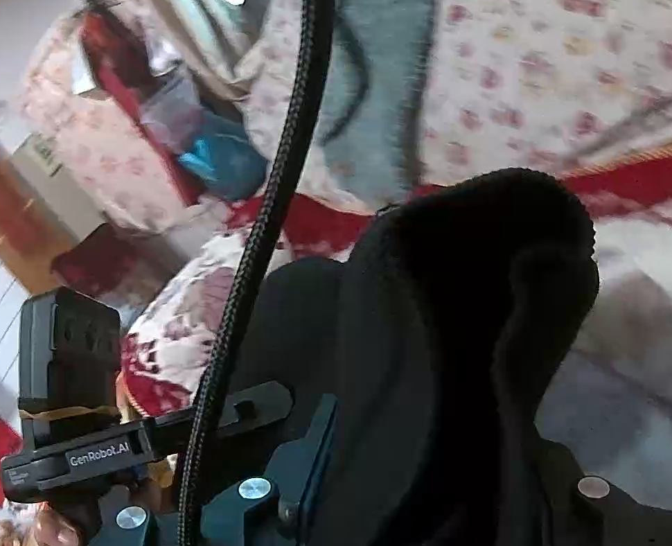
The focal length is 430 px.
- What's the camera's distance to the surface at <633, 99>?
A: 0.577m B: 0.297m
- B
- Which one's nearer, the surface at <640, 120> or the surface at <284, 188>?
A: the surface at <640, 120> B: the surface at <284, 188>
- B
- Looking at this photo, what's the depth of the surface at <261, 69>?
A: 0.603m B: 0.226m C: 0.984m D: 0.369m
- C
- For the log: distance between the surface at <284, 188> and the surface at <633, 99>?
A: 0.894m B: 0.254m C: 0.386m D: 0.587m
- C
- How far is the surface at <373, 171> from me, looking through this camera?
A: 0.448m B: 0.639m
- B
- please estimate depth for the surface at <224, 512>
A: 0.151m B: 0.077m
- B
